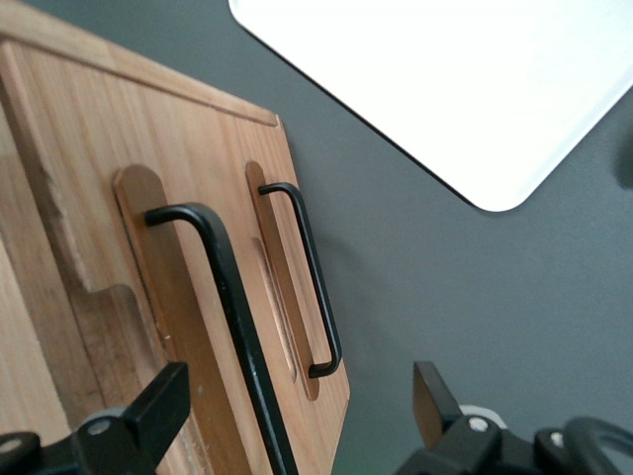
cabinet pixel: (149, 298)
